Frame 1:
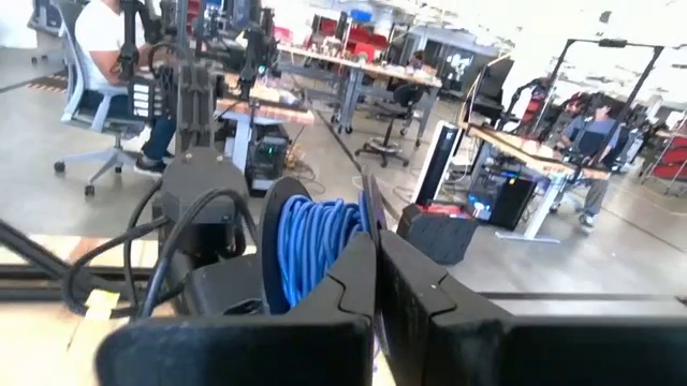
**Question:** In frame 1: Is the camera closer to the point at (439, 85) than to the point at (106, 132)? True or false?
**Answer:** False

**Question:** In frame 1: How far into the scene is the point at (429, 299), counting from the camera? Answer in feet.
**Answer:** 0.2 feet

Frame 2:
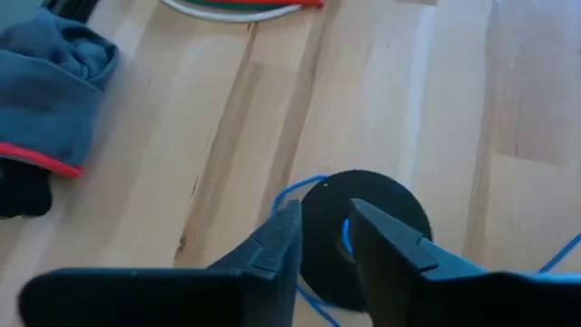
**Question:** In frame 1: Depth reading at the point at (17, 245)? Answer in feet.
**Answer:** 1.7 feet

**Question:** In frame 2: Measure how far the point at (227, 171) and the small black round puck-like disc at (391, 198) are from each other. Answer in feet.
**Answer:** 0.3 feet

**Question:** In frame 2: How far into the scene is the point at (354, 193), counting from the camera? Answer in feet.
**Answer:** 0.5 feet

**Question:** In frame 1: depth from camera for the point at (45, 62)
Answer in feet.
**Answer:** 15.5 feet

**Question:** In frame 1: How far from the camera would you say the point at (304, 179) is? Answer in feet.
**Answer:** 10.9 feet

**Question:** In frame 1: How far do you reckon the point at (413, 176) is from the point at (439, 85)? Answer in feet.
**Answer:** 4.7 feet

